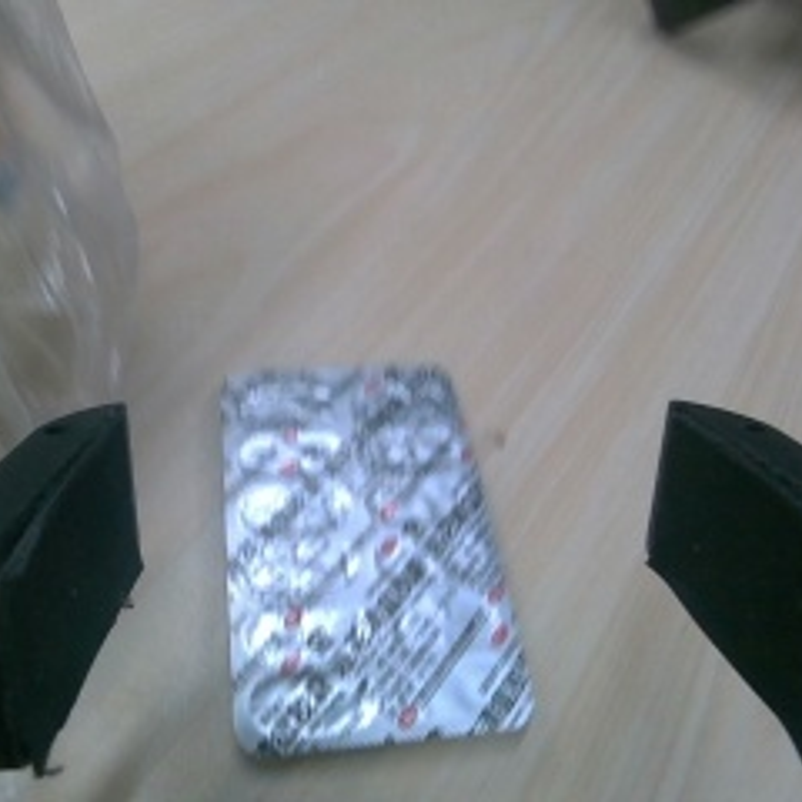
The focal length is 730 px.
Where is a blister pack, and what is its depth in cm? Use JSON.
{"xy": [372, 559], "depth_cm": 15.6}
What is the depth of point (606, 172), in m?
0.251
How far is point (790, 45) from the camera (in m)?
0.314
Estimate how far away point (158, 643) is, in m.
0.147
